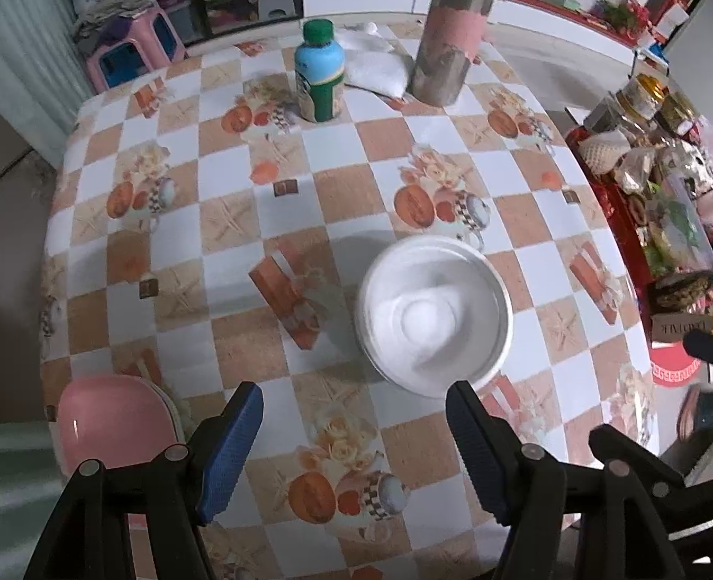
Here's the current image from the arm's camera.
Distance of the spot at pixel (x=551, y=95) from camera < 190 cm? Yes or no?
Answer: Yes
Could you estimate how far the green-capped bottle at pixel (x=318, y=78) is from the camera? I need it in cm.
Answer: About 27.3 cm
What's the z-distance of the bench at pixel (x=277, y=207) from the camera? I need it in cm.
Answer: About 30.7 cm
depth of the spot at pixel (x=296, y=182) relative to the spot at pixel (x=255, y=326), how much more
I need it in cm.
Answer: About 4.3 cm
What distance is there between the spot at pixel (x=296, y=182) and the bench at pixel (x=277, y=207)? I need it in cm.
Answer: About 3.4 cm
What is the depth value of the spot at pixel (x=602, y=417)? I need it in cm.
Answer: About 26.6 cm
Between the spot at pixel (x=282, y=438) and the spot at pixel (x=436, y=302), which is at greater depth?
Answer: The spot at pixel (x=436, y=302)
What distance separates the spot at pixel (x=241, y=206) from the camera? I need it in cm.
Answer: About 30.5 cm
